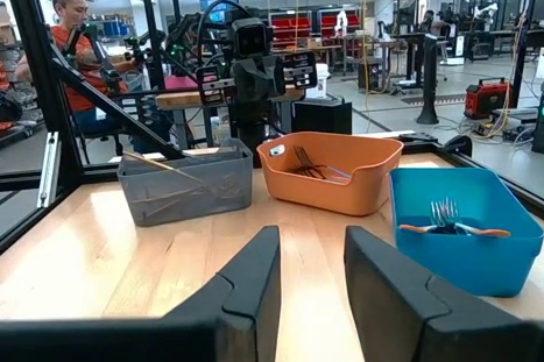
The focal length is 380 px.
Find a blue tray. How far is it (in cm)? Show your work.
Location: (485, 263)
Opposite edges: (395, 232), (543, 232)
Size in the image = 543 − 395 = 148 px
True size ≈ 12.8 cm
Distance = focal length × true size ÷ size in the image = 380 × 12.8 ÷ 148 = 32.9 cm
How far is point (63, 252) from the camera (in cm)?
49.5
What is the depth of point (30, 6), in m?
0.63
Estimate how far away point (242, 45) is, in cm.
56.7
